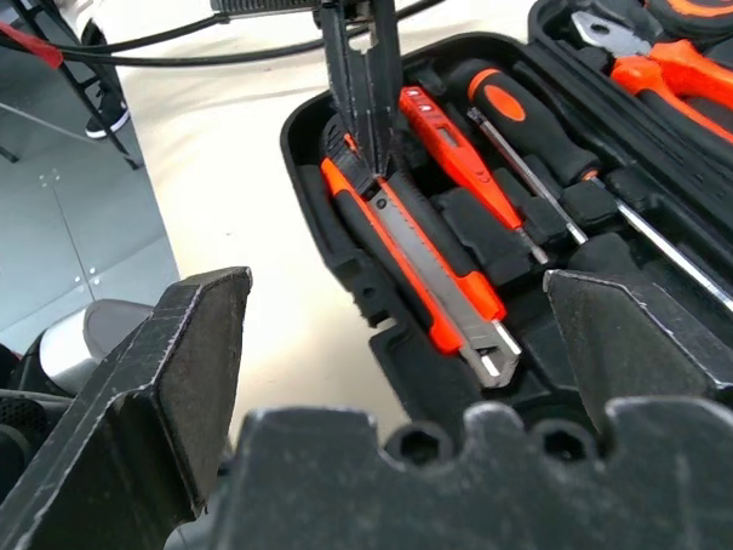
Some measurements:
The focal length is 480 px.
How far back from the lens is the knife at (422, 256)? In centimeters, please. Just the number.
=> 20.1
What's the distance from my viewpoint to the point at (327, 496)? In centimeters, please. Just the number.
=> 4.7
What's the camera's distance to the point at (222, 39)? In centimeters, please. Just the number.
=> 34.3
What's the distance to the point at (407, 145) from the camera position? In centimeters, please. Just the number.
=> 23.6
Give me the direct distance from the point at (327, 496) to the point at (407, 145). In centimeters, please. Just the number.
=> 20.9
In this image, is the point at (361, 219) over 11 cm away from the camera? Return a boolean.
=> True
